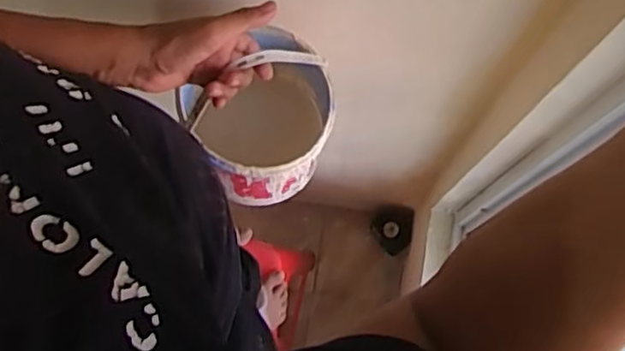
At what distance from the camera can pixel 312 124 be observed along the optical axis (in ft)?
2.972

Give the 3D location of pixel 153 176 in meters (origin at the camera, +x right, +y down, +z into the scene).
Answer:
(-0.104, 0.001, 0.430)

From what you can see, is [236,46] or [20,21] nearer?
[20,21]

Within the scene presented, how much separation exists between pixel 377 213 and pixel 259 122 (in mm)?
1062

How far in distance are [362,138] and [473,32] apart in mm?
481

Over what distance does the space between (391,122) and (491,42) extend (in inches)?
14.72

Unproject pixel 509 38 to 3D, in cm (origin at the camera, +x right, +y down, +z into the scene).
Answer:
(23.8, -16.5, 79.4)

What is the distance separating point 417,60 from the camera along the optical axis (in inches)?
36.71

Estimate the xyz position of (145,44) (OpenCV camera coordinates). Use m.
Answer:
(-0.144, -0.112, 0.566)

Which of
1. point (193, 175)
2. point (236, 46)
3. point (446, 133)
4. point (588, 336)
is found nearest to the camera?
point (588, 336)

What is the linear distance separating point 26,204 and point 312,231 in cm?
176.6

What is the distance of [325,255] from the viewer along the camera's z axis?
6.648 feet

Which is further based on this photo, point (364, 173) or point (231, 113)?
point (364, 173)

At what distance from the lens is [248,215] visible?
214.1cm

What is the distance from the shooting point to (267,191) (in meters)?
0.851

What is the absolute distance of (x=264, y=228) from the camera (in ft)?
6.920

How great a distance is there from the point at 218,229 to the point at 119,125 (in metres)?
0.118

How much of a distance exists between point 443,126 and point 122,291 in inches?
36.73

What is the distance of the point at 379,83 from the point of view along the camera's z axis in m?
1.023

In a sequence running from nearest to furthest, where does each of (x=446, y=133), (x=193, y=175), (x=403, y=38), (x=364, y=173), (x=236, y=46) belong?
(x=193, y=175) < (x=236, y=46) < (x=403, y=38) < (x=446, y=133) < (x=364, y=173)

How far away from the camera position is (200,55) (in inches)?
22.62

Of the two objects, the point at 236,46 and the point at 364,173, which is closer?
the point at 236,46

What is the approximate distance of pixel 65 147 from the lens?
0.380 m
